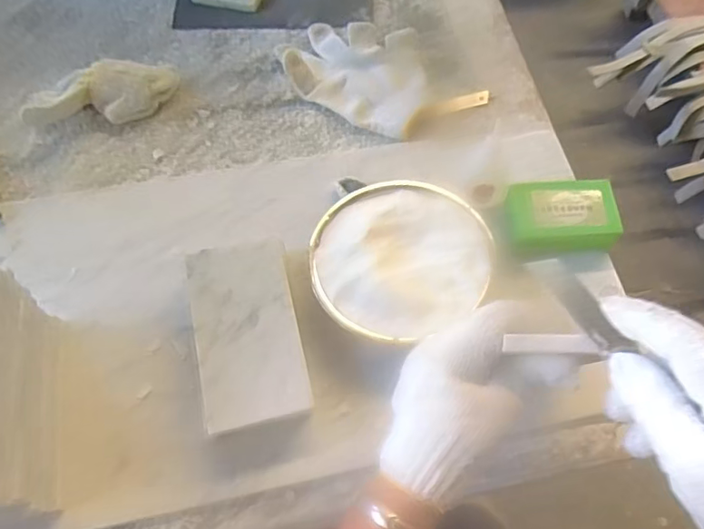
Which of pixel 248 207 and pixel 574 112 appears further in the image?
pixel 574 112

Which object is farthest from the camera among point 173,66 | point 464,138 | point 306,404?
point 173,66

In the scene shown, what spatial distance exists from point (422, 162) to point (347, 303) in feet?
0.597

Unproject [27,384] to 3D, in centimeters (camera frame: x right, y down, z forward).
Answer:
(-22.2, 8.4, 39.9)

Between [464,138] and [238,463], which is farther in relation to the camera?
[464,138]

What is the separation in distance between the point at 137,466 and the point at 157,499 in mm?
29

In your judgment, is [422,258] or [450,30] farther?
[450,30]

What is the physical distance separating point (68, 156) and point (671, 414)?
0.563 m

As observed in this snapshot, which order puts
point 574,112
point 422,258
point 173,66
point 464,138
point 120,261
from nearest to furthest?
point 422,258 < point 120,261 < point 464,138 < point 173,66 < point 574,112

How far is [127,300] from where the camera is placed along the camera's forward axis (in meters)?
0.480

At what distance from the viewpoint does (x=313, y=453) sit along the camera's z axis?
0.418 meters

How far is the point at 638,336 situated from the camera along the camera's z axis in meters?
0.265

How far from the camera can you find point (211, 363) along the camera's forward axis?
1.349 feet

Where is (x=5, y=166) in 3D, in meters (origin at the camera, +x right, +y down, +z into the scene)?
(-0.322, -0.090, 0.562)

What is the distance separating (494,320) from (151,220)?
13.94 inches

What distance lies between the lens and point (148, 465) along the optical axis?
0.414 meters

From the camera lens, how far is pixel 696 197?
1399 millimetres

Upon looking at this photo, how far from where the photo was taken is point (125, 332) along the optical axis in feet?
1.521

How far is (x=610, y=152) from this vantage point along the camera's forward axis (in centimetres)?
154.5

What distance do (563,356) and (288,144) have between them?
1.214ft

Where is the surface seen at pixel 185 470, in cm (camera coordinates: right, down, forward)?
(-12.3, 15.5, 41.3)

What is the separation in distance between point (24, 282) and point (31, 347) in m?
0.088

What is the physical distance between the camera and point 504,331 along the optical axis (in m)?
0.295
